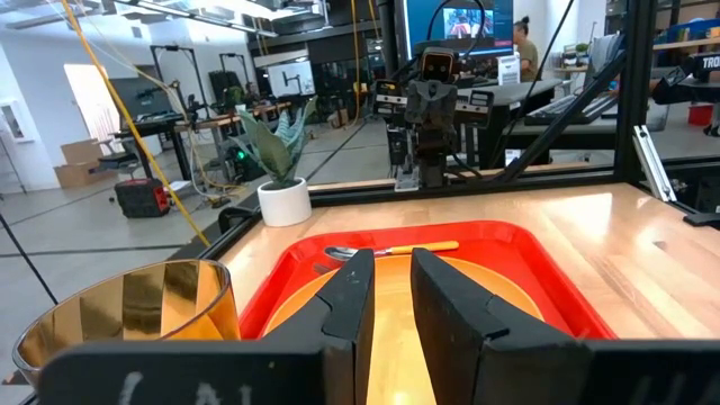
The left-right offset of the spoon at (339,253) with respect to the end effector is 4.7 cm left.
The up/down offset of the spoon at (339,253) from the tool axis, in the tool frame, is 19.0 cm down.
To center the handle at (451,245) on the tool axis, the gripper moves 11.5 cm right and 17.7 cm down.
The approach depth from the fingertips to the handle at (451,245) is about 37.7 cm.
